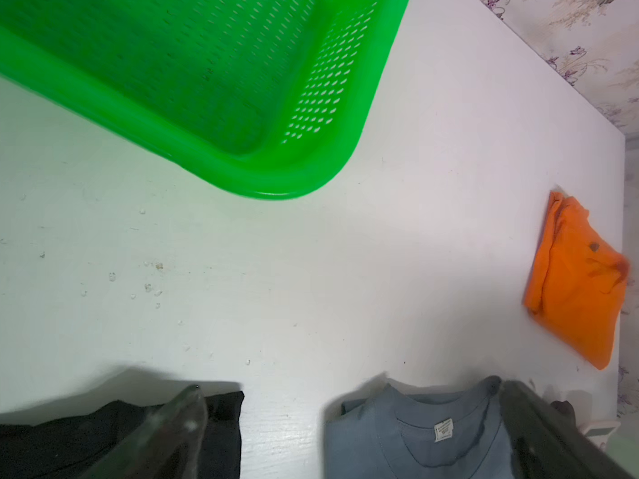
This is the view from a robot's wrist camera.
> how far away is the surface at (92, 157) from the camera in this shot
About 8.6 inches from the camera.
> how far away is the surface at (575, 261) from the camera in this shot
About 17.9 inches from the camera.
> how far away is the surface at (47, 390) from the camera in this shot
About 8.3 inches from the camera.
